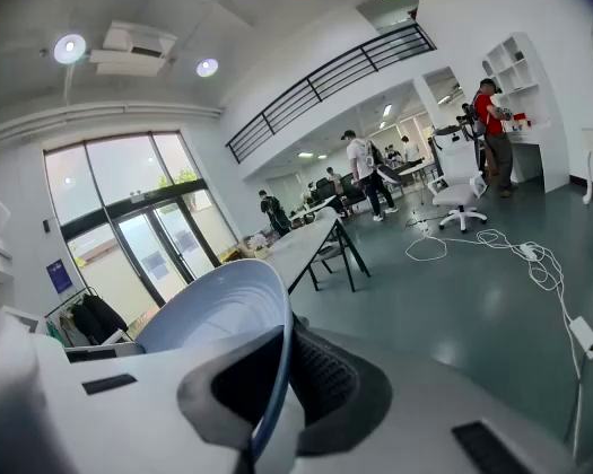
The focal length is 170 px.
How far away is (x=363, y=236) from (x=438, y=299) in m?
1.713

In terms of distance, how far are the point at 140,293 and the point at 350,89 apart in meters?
5.940

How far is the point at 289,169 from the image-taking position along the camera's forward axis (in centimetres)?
722.1

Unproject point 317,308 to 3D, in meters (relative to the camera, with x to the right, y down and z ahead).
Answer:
(0.211, 0.695, 1.569)

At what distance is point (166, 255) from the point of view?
116.19 inches

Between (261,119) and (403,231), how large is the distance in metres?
4.578

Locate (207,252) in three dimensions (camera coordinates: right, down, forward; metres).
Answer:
(-2.098, 0.351, 3.718)

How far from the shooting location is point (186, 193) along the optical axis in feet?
12.171

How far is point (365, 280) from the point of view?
1616 mm

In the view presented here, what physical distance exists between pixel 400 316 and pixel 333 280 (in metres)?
0.919

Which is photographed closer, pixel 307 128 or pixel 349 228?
pixel 349 228

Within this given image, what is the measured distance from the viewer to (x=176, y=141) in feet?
12.579

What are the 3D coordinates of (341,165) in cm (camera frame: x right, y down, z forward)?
(192.3, -305.3, 686.9)

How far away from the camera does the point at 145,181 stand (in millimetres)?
2889

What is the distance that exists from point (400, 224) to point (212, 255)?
3.902m

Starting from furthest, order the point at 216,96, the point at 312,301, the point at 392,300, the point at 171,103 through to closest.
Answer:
the point at 216,96 → the point at 171,103 → the point at 312,301 → the point at 392,300

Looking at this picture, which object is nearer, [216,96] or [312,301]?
[312,301]

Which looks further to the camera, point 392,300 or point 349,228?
point 349,228

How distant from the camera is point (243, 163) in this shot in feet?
16.092

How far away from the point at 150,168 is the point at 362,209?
5.192 m

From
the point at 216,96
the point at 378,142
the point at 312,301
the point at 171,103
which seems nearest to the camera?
the point at 312,301

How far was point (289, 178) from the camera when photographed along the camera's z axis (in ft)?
24.970

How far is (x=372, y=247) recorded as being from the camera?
2155 millimetres
